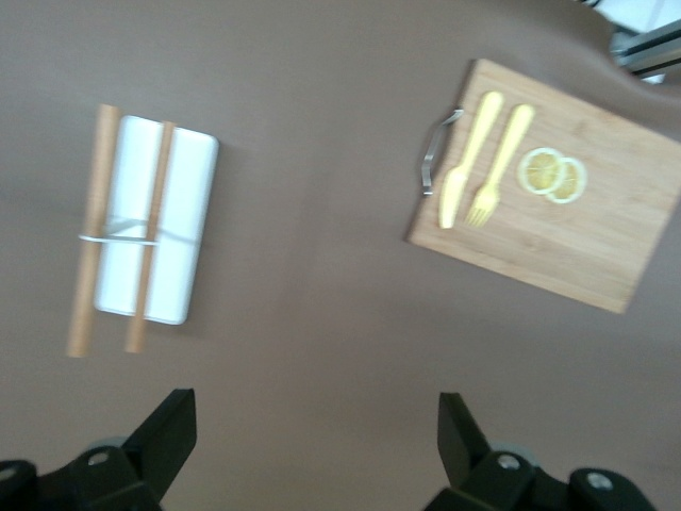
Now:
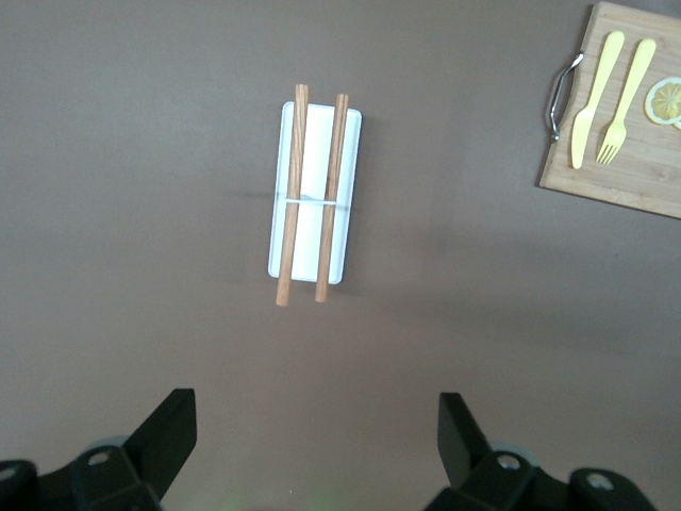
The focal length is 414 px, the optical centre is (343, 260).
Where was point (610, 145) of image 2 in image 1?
[482, 208]
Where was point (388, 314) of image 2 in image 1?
[236, 362]
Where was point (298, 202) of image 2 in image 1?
[98, 241]
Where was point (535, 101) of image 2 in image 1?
[410, 151]
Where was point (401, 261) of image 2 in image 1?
[253, 306]
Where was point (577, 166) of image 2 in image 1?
[447, 226]
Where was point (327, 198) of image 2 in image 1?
[146, 236]
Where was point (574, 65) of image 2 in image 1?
[451, 120]
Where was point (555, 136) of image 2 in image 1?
[427, 191]
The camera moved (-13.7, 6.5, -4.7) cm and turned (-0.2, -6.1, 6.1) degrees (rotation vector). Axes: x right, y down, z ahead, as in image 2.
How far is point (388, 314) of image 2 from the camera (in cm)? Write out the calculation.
Match in image 1: (236, 362)
Lens distortion: small
Without the rotation = (236, 362) rotated by (0.2, 6.1, -6.1) degrees = (293, 367)
Parallax in x = 293 − 388 = -95 px
Pixels from centre = 293 − 343 = -50 px
Depth = (focal length × move right − pixels from centre × move ahead) / parallax = (414 × (-13.7) − (-50) × (-4.7)) / (-95) = (-5671.8 − 235) / (-95) = -5906.8 / (-95) = 62.2 cm
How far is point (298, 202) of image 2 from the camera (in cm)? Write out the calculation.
Match in image 1: (98, 241)
Lens distortion: small
Without the rotation = (98, 241) rotated by (0.2, 6.1, -6.1) degrees = (153, 263)
Parallax in x = 153 − 298 = -145 px
Pixels from centre = 153 − 343 = -190 px
Depth = (focal length × move right − pixels from centre × move ahead) / parallax = (414 × (-13.7) − (-190) × (-4.7)) / (-145) = (-5671.8 − 893) / (-145) = -6564.8 / (-145) = 45.3 cm
